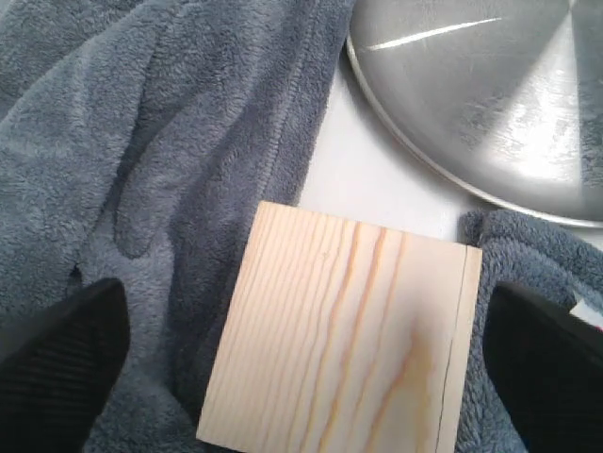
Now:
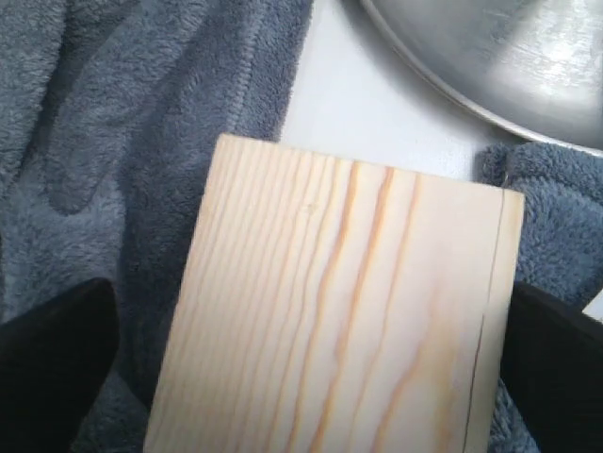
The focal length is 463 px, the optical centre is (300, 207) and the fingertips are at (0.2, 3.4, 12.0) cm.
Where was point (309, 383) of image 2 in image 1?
[321, 387]
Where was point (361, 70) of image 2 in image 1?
[366, 149]
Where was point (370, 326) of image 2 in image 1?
[368, 345]
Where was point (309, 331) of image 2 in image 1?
[321, 349]
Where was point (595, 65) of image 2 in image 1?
[558, 148]
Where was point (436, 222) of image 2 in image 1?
[417, 269]
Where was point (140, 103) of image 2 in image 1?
[191, 171]
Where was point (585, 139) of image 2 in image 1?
[548, 207]
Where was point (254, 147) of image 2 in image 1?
[285, 210]
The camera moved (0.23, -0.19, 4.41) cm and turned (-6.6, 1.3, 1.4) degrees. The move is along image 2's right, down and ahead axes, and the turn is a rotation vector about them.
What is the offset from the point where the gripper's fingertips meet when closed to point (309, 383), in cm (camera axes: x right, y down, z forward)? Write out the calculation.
Same point in image 1: (321, 387)
Lens distortion: small
Without the rotation = (321, 387) rotated by (6.6, -1.3, -1.4) degrees = (313, 327)
Parallax in y = 327 − 383 = -56 px
Pixels from centre = 327 − 207 = 120 px
Depth = (focal length × move down − pixels from centre × move ahead) / parallax = (463 × (-0.19) − 120 × 4.41) / (-56) = (-87.97 − 529.2) / (-56) = -617.17 / (-56) = 11.0 cm
Right of the camera = (x − centre x) × depth / focal length = (309 − 300) × 11.0 / 463 = 0.2 cm
Down from the camera = (y − centre y) × depth / focal length = (383 − 207) × 11.0 / 463 = 4.2 cm
Offset = (right, down, depth) − fingertips = (0.2, 4.2, 11.0) − (0.2, 3.4, 12.0) = (0.0, 0.8, -1.0) cm
Would closing now pinch that exact spot? yes
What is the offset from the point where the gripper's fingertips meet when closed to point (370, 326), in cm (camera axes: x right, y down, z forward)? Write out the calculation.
Same point in image 1: (368, 345)
Lens distortion: small
Without the rotation = (368, 345) rotated by (6.6, -1.3, -1.4) degrees = (358, 287)
Parallax in y = 287 − 326 = -39 px
Pixels from centre = 287 − 207 = 80 px
Depth = (focal length × move down − pixels from centre × move ahead) / parallax = (463 × (-0.19) − 80 × 4.41) / (-39) = (-87.97 − 352.8) / (-39) = -440.77 / (-39) = 11.3 cm
Right of the camera = (x − centre x) × depth / focal length = (370 − 300) × 11.3 / 463 = 1.7 cm
Down from the camera = (y − centre y) × depth / focal length = (326 − 207) × 11.3 / 463 = 2.9 cm
Offset = (right, down, depth) − fingertips = (1.7, 2.9, 11.3) − (0.2, 3.4, 12.0) = (1.5, -0.5, -0.7) cm
Would closing now pinch that exact spot? yes
